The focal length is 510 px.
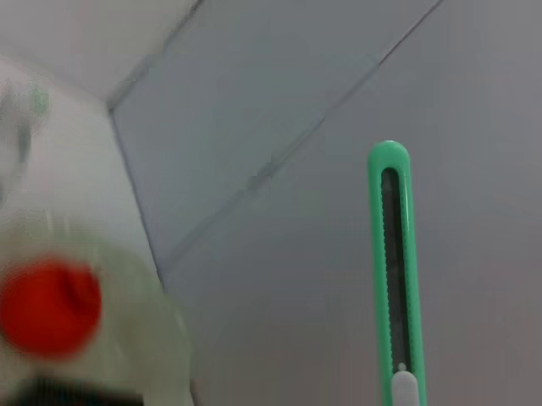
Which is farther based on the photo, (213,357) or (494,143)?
(213,357)

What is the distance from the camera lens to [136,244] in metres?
0.65

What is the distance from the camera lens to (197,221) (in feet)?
2.06

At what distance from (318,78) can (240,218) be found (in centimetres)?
18.2

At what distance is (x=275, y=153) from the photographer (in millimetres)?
581

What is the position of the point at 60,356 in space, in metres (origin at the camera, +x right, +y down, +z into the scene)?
(-0.171, 0.121, 0.410)

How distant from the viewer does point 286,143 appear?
57.5 cm

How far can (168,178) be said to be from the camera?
2.305 ft

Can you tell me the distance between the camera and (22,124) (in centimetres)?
35.0

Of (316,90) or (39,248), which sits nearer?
(39,248)

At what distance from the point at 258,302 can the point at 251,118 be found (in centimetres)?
23.6

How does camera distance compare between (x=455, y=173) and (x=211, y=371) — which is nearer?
(x=455, y=173)

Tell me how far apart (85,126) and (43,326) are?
47.1 cm

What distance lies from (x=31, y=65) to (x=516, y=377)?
78.5 cm

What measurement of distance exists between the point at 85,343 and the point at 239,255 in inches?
7.44

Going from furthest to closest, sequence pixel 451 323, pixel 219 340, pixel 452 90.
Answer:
pixel 219 340 → pixel 452 90 → pixel 451 323

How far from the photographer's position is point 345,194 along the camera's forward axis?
496mm

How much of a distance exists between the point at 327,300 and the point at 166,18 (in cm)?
57.1

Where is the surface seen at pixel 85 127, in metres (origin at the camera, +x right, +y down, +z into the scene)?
(-0.294, -0.118, 0.793)

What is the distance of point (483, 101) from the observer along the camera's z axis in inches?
17.27

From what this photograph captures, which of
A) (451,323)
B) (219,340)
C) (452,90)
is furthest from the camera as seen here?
(219,340)

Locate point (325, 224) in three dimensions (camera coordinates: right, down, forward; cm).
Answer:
(4.8, 2.0, 50.0)

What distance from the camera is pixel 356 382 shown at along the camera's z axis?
424 mm
